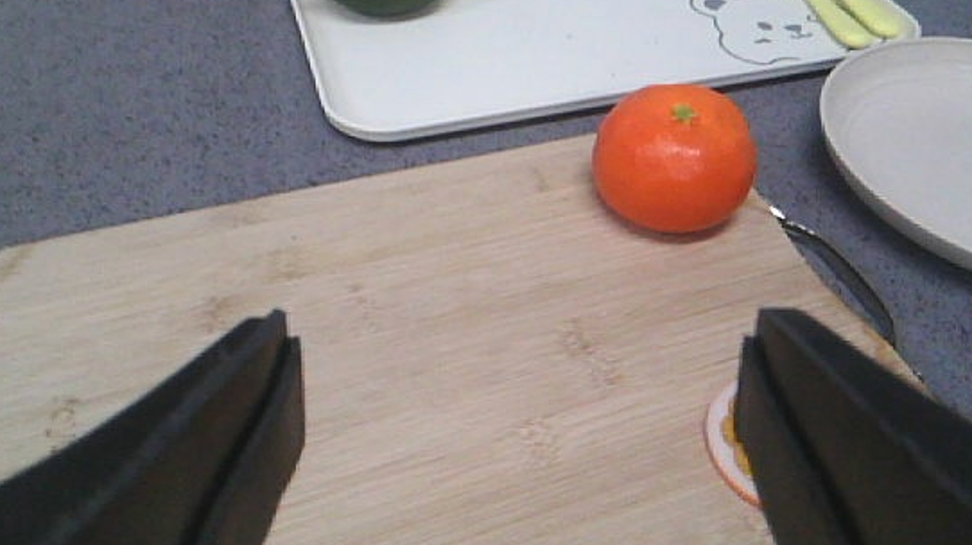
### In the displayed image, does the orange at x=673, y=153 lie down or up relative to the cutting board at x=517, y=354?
up

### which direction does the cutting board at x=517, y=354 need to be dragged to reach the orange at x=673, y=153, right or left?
right

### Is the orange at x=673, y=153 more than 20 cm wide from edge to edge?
No.

